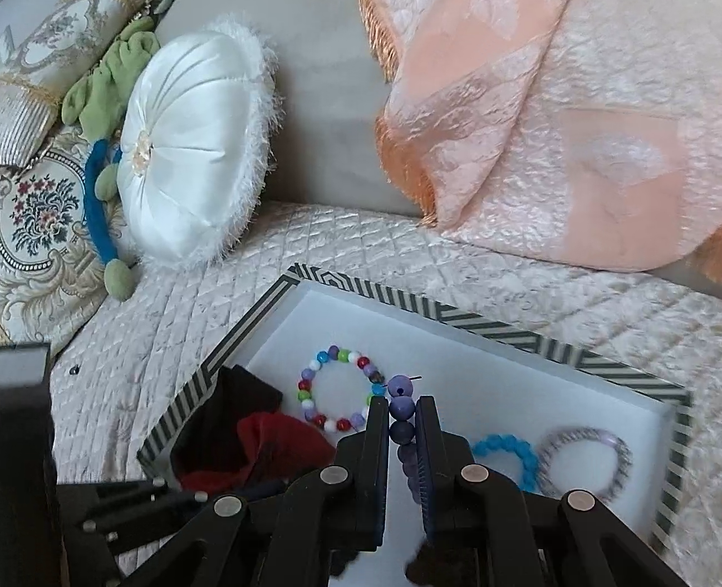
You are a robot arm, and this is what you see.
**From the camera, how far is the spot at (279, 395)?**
24.5 centimetres from the camera.

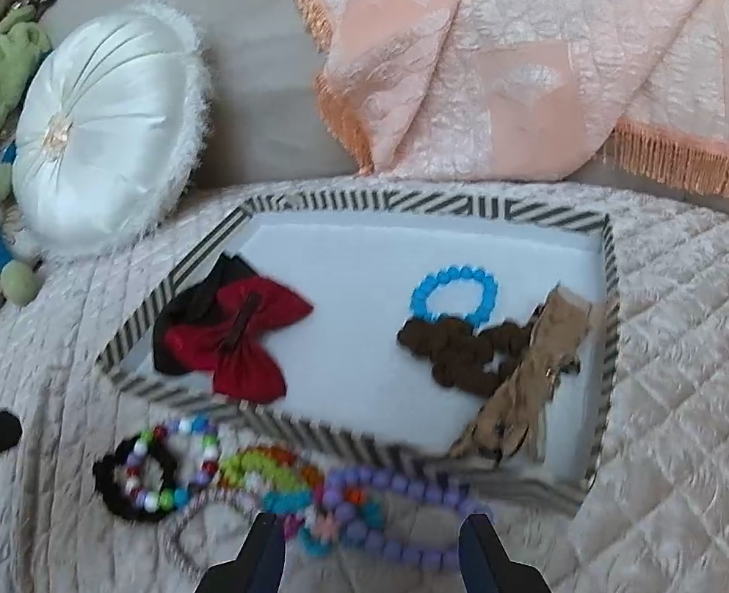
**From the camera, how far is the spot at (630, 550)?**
15.5 centimetres from the camera.

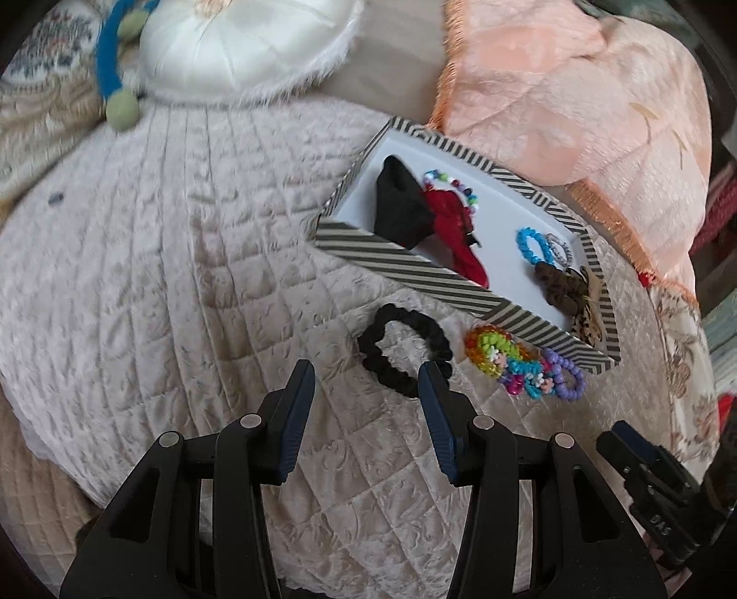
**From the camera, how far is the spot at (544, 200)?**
32.2 centimetres from the camera.

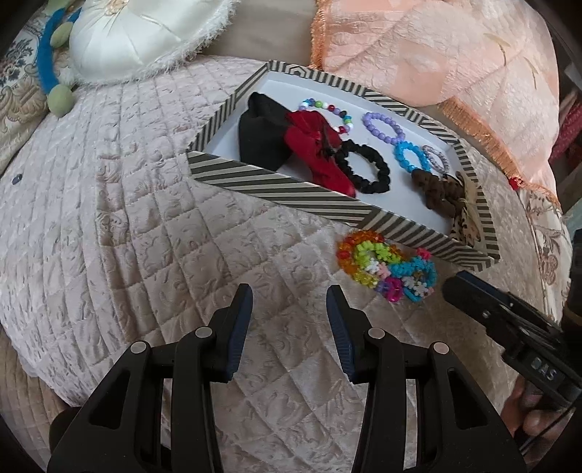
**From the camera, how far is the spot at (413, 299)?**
16.0 centimetres from the camera.

